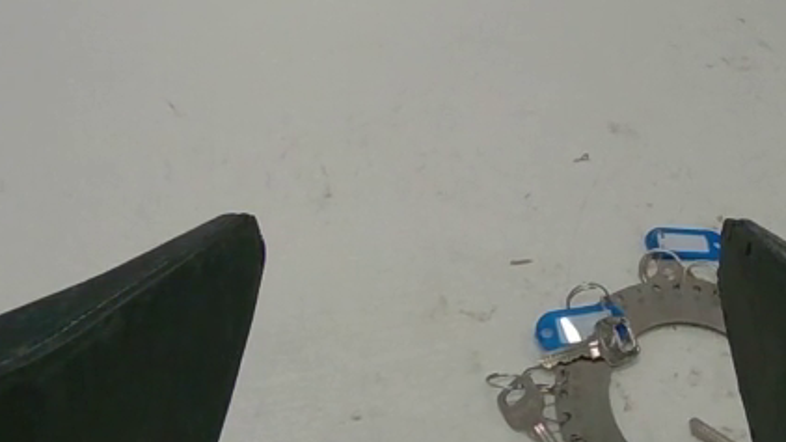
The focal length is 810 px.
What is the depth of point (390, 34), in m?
0.603
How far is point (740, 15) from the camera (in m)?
0.642
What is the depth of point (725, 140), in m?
0.537
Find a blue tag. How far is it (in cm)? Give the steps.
Location: (567, 325)
Endpoints: (535, 336), (620, 308)
Apparent size = sqrt((620 - 535)^2 + (336 - 308)^2) = 89 px
Real size: about 4.8 cm
Distance from the camera = focal length * real size / apparent size = 810 * 4.8 / 89 = 43.7 cm
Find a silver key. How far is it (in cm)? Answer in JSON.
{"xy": [703, 433], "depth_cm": 38.7}
